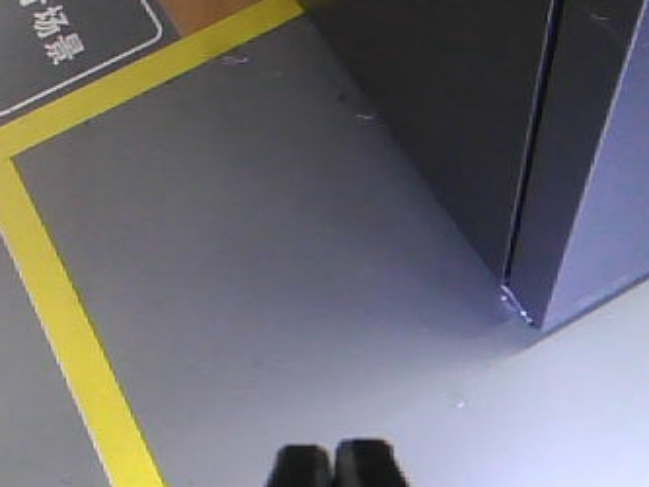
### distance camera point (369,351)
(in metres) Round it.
about 1.14 m

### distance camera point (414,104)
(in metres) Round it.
about 1.08 m

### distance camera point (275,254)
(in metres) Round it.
about 1.21 m

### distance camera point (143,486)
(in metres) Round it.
about 1.11 m

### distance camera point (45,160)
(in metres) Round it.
about 1.30 m

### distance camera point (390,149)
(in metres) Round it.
about 1.24 m

